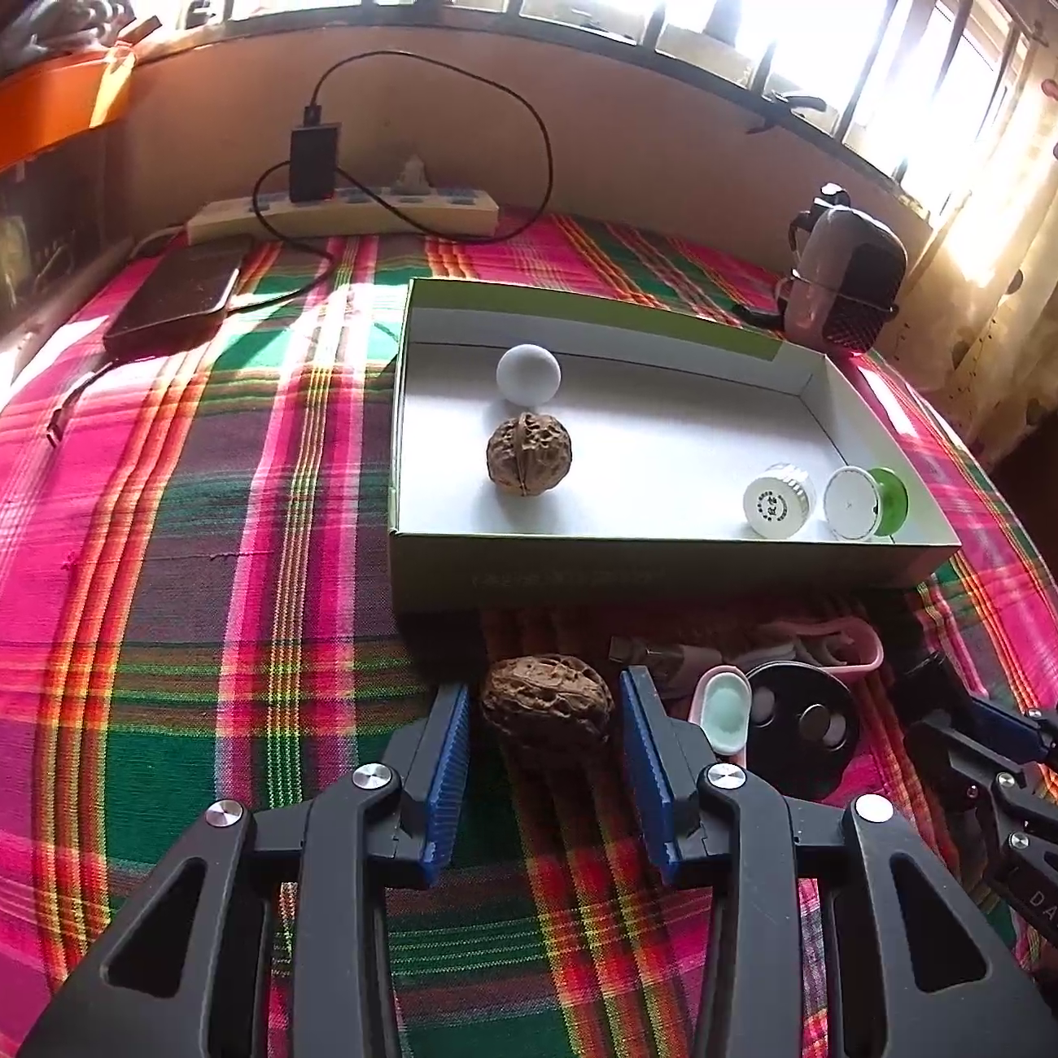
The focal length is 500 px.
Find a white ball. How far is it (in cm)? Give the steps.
Pixel: (527, 376)
Endpoints: (497, 365), (559, 385)
Size in pixels = √((559 − 497)² + (385 − 365)²) = 65 px
True size ≈ 2.6 cm
Distance = focal length × true size ÷ size in pixels = 500 × 2.6 ÷ 65 = 20.0 cm
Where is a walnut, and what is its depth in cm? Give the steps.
Pixel: (527, 453)
Endpoints: (487, 454), (571, 454)
Size in pixels = 571 − 487 = 84 px
True size ≈ 2.7 cm
Distance = focal length × true size ÷ size in pixels = 500 × 2.7 ÷ 84 = 16.1 cm
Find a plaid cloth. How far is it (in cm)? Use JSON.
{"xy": [147, 622], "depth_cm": 11.5}
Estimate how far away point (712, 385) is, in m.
0.26
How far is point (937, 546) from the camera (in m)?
0.17
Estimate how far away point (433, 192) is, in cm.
34.0
